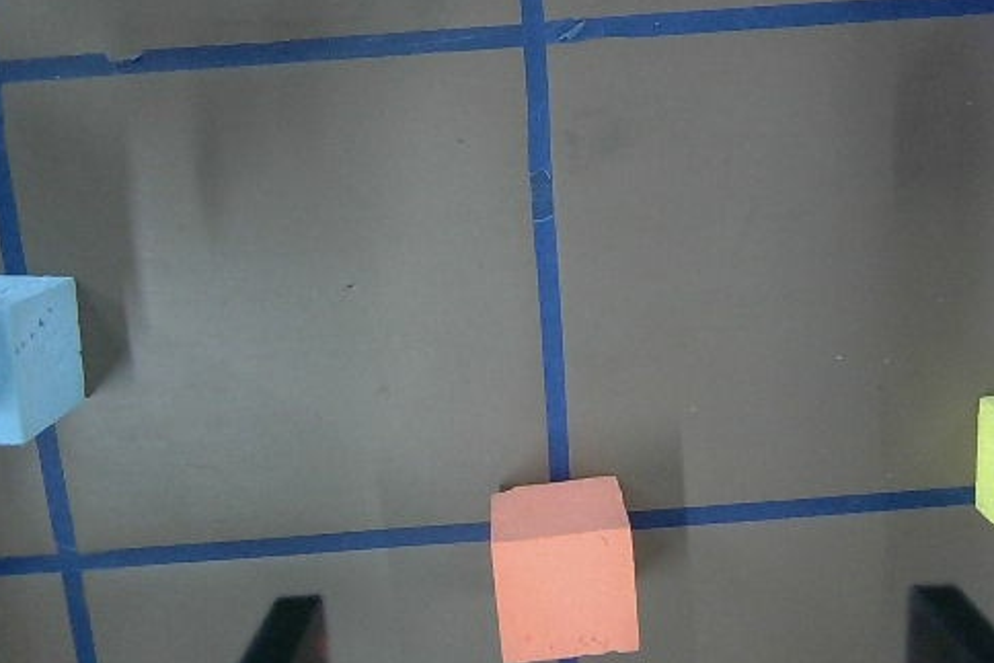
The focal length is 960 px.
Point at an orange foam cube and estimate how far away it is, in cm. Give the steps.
Pixel: (561, 536)
Endpoints: (555, 483), (572, 655)
Apparent size = sqrt((572 - 555)^2 + (655 - 483)^2) = 173 px
True size ≈ 7.6 cm
Distance = focal length * true size / apparent size = 960 * 7.6 / 173 = 42.2 cm
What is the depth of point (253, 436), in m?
0.458
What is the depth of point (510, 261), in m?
0.445
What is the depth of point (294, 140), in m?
0.431
